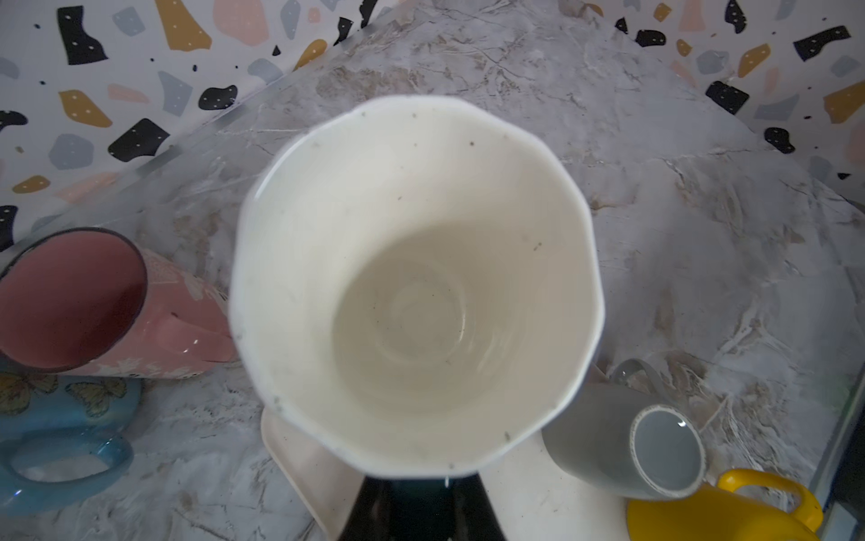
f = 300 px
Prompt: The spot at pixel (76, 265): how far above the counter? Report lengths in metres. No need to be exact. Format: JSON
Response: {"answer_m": 0.11}

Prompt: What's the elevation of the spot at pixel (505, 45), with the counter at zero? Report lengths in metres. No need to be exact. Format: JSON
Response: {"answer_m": 0.00}

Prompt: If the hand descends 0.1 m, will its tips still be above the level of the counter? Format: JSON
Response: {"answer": true}

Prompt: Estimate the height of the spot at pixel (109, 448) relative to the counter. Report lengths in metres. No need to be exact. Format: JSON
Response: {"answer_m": 0.03}

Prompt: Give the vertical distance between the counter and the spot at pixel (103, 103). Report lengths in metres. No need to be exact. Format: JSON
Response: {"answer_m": 0.05}

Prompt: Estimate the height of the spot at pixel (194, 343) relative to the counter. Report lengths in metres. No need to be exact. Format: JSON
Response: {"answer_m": 0.11}

